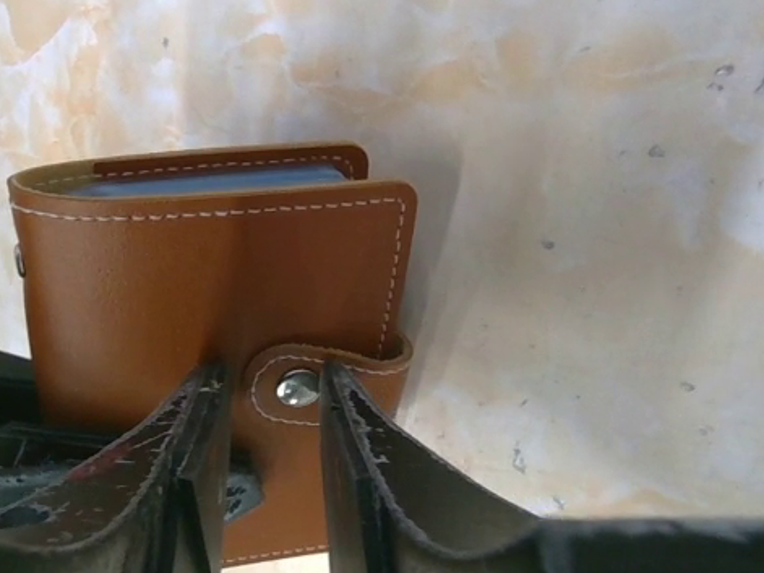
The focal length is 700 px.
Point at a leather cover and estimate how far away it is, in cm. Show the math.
Pixel: (247, 280)
Endpoints: (37, 375), (405, 338)
Apparent size = √((405 − 37)² + (375 − 338)²) = 370 px
True size ≈ 7.8 cm
Depth = focal length × true size / apparent size = 700 × 7.8 / 370 = 14.8 cm
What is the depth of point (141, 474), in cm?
8.5
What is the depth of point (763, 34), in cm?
10.9
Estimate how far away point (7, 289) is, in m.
0.289
